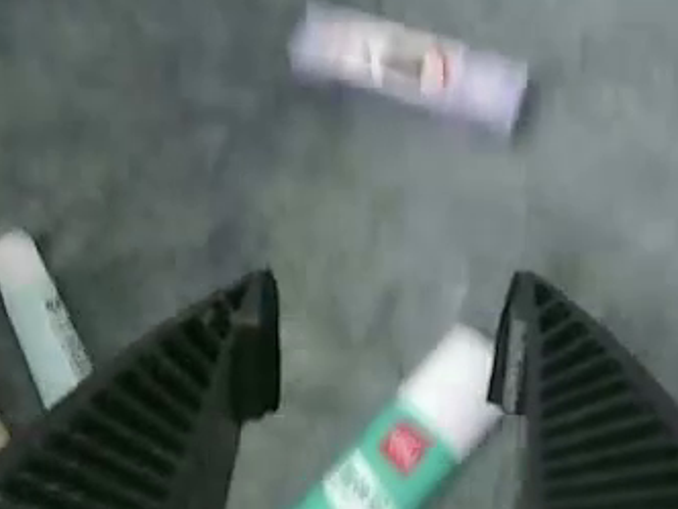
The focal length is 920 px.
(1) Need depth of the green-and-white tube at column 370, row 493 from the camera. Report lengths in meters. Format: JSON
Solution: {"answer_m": 0.205}
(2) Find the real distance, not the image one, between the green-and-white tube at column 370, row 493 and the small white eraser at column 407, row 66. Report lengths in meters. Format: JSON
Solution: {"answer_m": 0.106}
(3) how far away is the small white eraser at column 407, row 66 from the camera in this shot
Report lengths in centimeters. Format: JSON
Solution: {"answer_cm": 24.6}
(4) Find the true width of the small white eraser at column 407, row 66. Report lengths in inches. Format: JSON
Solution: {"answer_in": 0.8}
